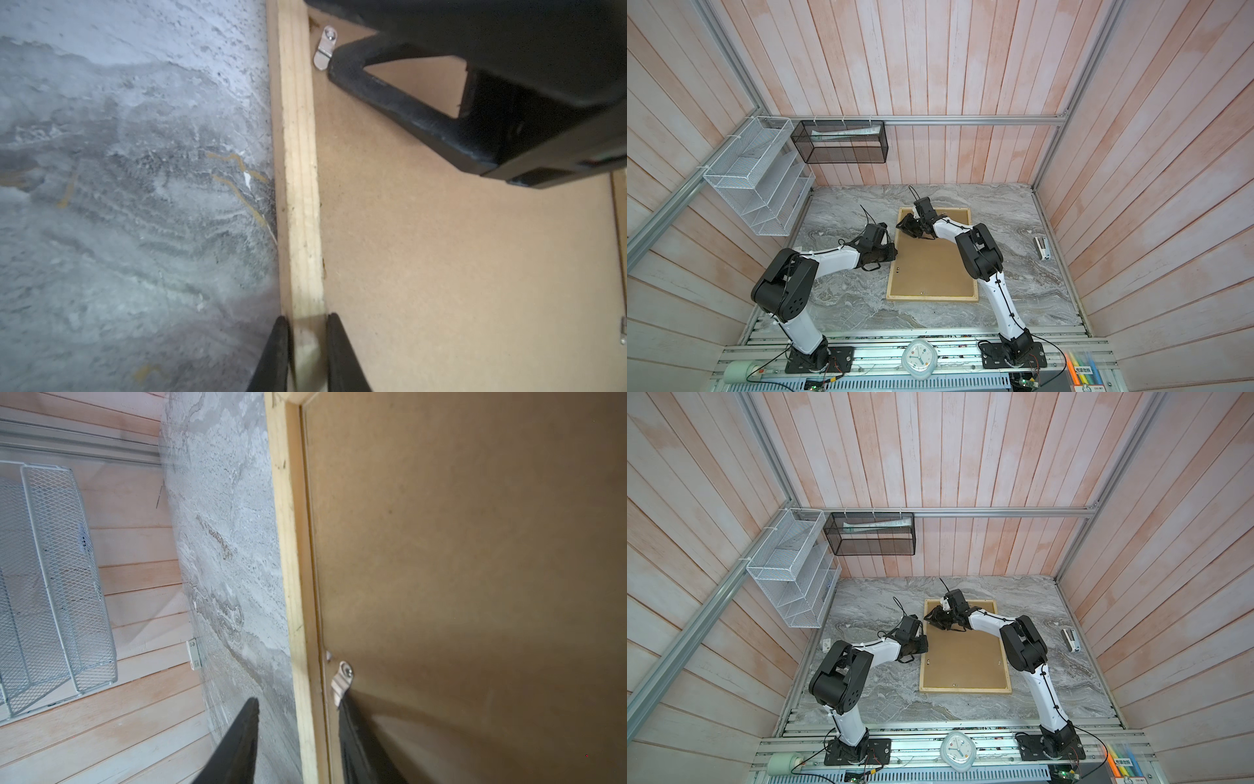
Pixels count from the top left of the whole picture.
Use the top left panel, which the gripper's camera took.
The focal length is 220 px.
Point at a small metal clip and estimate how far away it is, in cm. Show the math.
Pixel: (325, 47)
Endpoints: (318, 70), (332, 28)
Apparent span = sqrt((332 - 318)^2 + (70 - 28)^2) = 44 px
True span: about 2.1 cm
Depth = focal length * true span / apparent span = 220 * 2.1 / 44 = 10.5 cm
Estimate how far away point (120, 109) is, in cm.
8.6
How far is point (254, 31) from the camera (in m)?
0.107
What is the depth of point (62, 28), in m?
0.082
